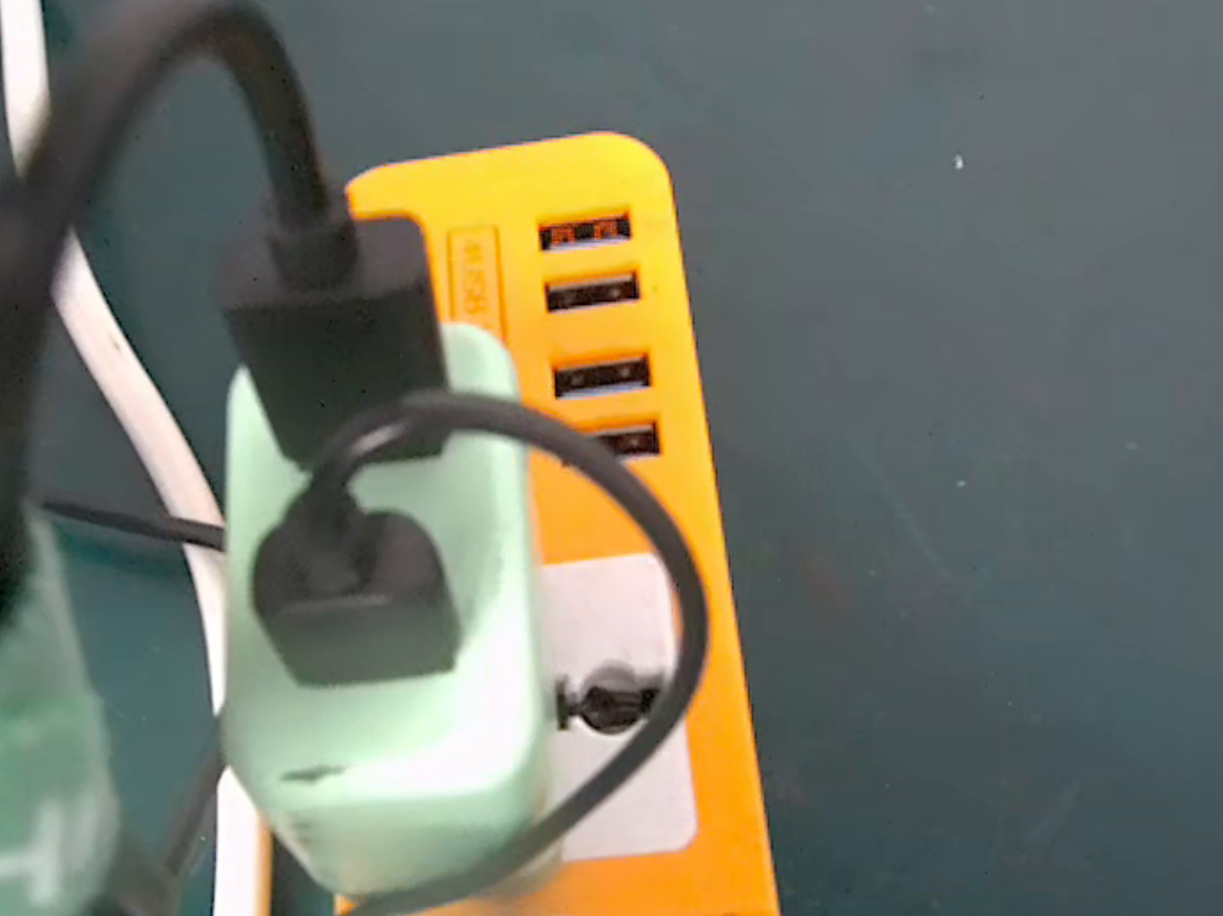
the teal adapter at pixel (397, 772)/the orange power strip at pixel (552, 222) closer to camera: teal adapter
the black plug at pixel (349, 586) measured width (mm): 15
